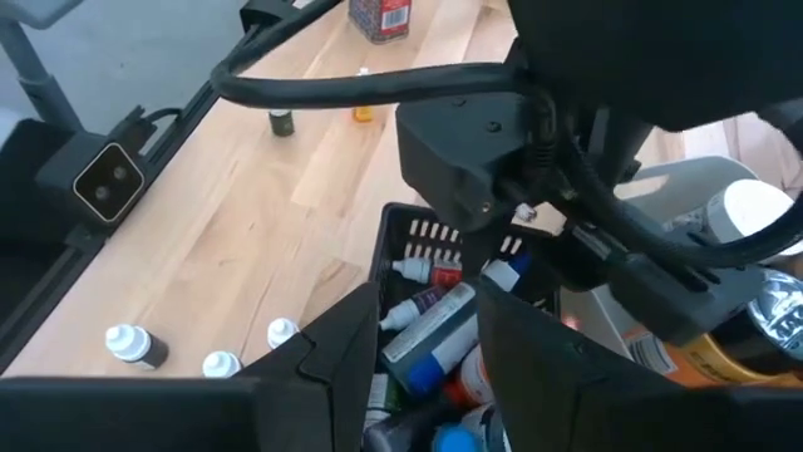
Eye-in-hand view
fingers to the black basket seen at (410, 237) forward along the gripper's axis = 0.155 m
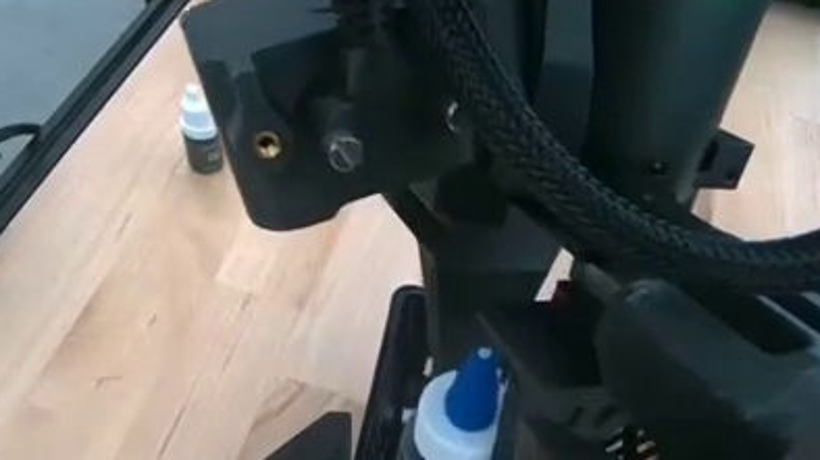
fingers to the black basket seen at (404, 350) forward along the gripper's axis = 0.142 m
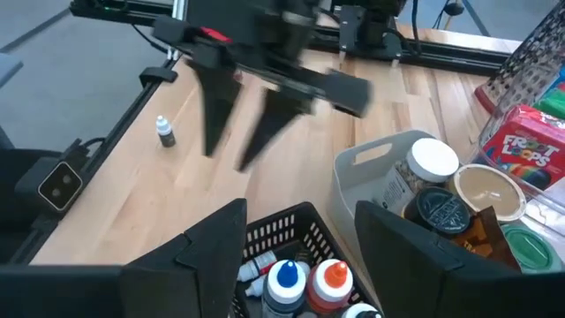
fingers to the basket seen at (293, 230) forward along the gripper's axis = 0.169 m
